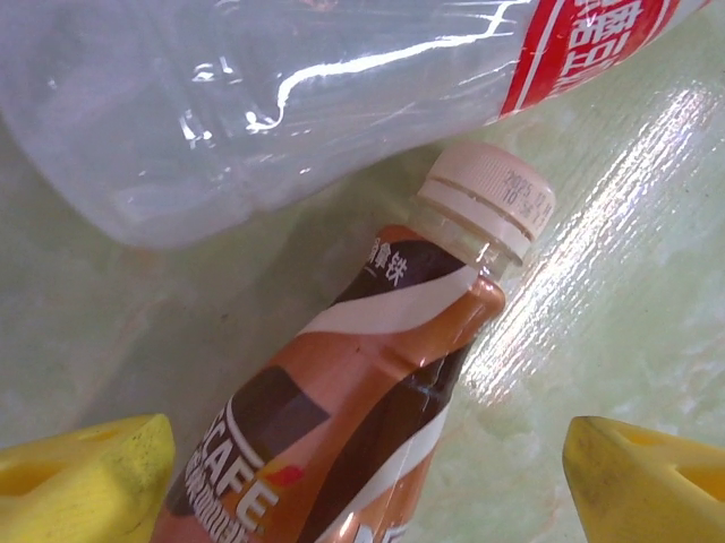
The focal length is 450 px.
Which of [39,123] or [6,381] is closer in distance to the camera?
[39,123]

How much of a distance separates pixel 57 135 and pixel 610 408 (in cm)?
17.6

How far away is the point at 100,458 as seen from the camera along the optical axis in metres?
0.070

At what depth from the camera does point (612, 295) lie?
14.5cm

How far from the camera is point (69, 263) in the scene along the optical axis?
5.05 inches

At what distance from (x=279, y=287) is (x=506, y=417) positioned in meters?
0.091

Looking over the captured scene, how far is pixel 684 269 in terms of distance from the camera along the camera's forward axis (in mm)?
144

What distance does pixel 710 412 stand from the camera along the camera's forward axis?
16.1cm

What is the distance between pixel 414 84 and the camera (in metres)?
0.076

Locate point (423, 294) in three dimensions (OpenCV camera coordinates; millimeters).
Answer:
(14, 5, 100)

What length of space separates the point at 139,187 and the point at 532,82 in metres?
0.073

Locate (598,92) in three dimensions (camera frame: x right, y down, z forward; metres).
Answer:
(0.067, -0.051, 0.126)

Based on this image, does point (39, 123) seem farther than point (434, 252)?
No

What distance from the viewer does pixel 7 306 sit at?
13.1 cm

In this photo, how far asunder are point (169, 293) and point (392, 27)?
0.100 m

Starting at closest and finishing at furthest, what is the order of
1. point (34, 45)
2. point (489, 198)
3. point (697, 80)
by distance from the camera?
point (34, 45)
point (489, 198)
point (697, 80)

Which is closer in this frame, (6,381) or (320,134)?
(320,134)

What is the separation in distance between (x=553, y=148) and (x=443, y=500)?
12.8 centimetres

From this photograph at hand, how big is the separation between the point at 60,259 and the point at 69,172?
75mm

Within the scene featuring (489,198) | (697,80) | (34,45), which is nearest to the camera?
(34,45)

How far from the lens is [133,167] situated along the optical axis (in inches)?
2.74

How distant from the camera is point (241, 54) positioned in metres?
0.068

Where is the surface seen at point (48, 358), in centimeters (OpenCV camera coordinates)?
(-9.7, 2.7, 13.6)
